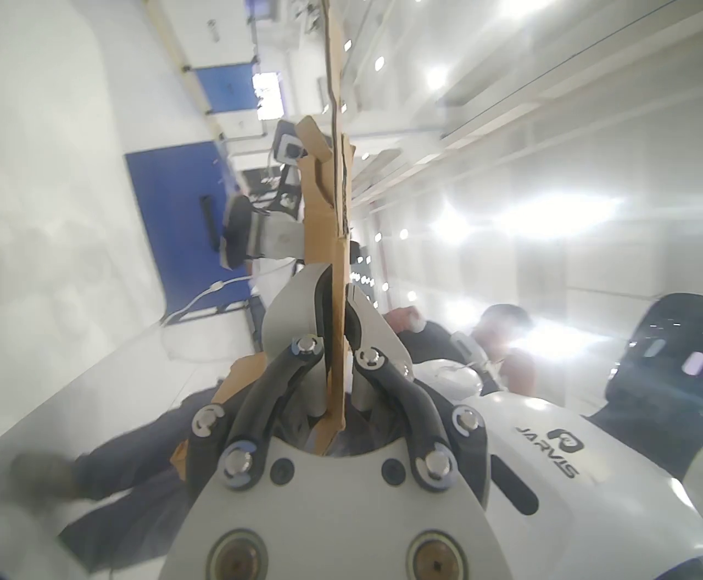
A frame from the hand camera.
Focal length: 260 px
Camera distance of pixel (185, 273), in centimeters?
Close to 62.9 centimeters.

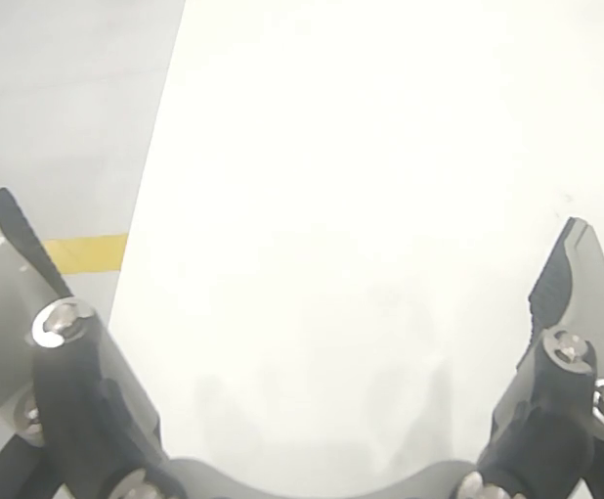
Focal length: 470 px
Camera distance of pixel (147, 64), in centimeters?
Close to 154.0 centimeters.

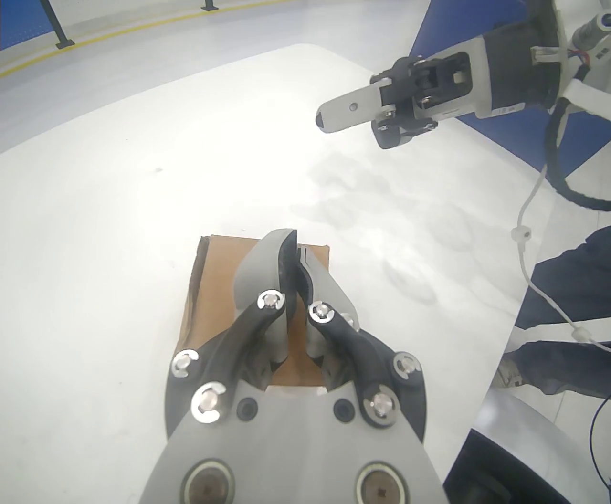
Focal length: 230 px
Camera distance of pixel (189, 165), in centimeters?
Close to 28.8 centimeters.

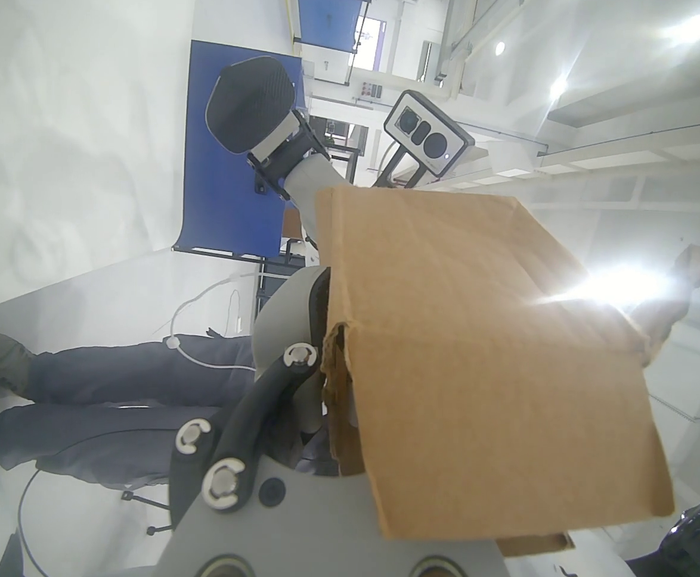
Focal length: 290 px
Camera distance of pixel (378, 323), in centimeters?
Close to 7.4 centimeters.

